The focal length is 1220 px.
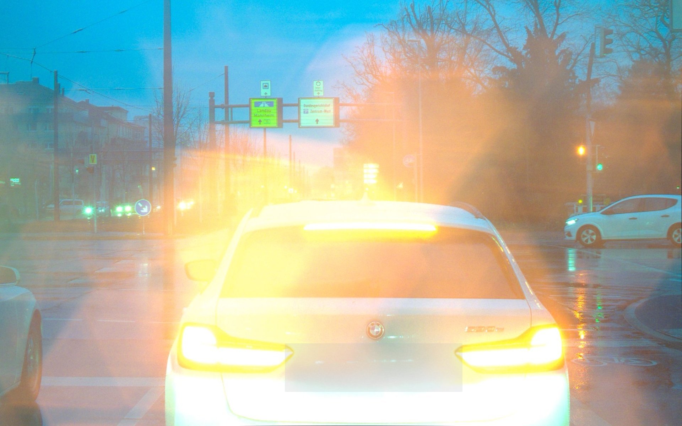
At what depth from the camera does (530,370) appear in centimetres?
489

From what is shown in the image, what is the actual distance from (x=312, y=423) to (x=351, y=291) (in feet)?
1.78

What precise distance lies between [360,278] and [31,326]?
4.12 m

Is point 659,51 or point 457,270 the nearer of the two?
point 457,270

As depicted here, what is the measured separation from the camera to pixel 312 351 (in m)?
4.85

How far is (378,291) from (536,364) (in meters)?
0.69

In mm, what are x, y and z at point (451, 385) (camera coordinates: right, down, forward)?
(451, 701, 4861)

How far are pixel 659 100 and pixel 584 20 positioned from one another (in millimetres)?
1484

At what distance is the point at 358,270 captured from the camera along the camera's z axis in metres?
4.91

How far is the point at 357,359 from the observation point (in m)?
4.83

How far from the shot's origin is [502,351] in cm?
488

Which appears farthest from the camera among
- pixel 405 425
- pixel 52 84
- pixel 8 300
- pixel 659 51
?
pixel 52 84

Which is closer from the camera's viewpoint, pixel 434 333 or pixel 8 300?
pixel 434 333

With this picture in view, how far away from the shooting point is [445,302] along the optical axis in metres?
4.91

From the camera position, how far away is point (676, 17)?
1633cm

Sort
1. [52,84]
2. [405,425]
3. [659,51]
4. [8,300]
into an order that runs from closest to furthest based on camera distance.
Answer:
[405,425], [8,300], [659,51], [52,84]

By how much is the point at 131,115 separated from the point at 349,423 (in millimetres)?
40651

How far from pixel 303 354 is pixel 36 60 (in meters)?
45.1

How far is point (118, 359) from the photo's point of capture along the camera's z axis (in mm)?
4862

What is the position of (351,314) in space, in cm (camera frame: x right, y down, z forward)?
(5, 42, 488)

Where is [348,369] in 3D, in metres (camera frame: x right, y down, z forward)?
(0.04, 0.64, 4.85)

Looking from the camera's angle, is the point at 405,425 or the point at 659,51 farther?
the point at 659,51

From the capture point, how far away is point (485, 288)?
4889mm
